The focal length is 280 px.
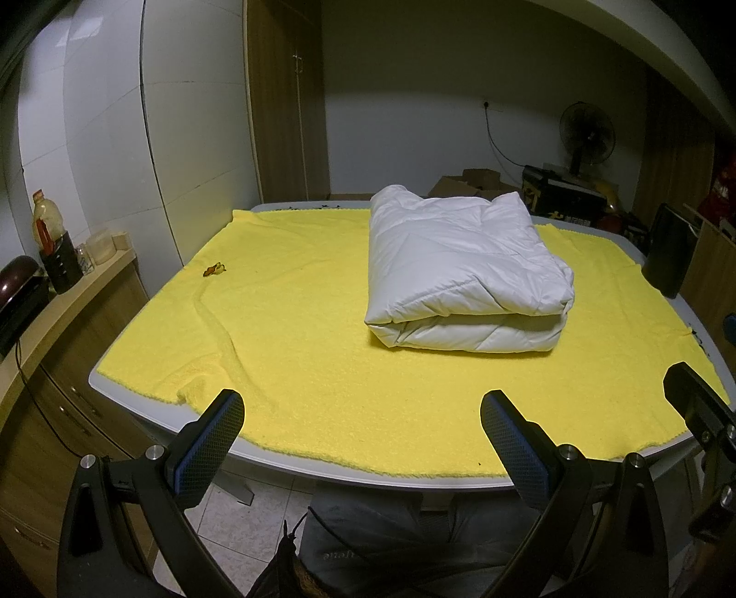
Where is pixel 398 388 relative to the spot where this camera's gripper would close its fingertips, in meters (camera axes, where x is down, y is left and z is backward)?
(0.060, -0.039, -0.195)

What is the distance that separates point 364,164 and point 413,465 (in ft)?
6.69

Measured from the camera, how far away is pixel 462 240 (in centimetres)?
36.5

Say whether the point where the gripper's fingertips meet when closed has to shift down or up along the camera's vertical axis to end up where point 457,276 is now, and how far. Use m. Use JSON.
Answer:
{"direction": "up", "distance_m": 0.072}

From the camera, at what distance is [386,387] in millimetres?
328

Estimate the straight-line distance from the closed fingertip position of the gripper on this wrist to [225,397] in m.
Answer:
0.06

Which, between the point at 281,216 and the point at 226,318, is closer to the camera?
the point at 226,318

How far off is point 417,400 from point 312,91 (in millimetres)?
1784

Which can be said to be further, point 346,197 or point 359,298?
point 346,197

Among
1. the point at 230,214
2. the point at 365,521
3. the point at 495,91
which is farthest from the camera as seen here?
the point at 495,91

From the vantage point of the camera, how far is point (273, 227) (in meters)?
0.71

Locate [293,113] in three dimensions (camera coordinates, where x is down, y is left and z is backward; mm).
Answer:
(-985, 360, -1146)

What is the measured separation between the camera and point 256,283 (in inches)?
19.85

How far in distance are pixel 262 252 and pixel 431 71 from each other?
1791 mm

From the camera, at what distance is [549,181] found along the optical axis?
1326mm

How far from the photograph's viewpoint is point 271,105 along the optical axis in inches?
35.85

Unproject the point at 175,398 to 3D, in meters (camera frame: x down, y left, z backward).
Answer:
(0.115, 0.243, -0.292)

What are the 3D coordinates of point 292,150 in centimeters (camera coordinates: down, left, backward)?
(-78.9, 36.2, -121.7)

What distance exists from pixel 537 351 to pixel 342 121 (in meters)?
1.98

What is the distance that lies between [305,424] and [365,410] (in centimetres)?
6.9

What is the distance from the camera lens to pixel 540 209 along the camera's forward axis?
1.47 metres

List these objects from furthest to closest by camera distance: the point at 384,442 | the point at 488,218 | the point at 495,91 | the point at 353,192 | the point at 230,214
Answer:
the point at 353,192 > the point at 495,91 > the point at 230,214 > the point at 488,218 > the point at 384,442

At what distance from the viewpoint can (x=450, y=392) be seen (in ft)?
1.04

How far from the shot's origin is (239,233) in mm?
695

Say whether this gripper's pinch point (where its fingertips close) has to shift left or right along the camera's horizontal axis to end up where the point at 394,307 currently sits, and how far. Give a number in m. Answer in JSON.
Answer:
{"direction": "right", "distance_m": 0.035}

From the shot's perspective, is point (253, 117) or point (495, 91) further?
point (495, 91)

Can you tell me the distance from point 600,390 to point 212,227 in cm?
94.3
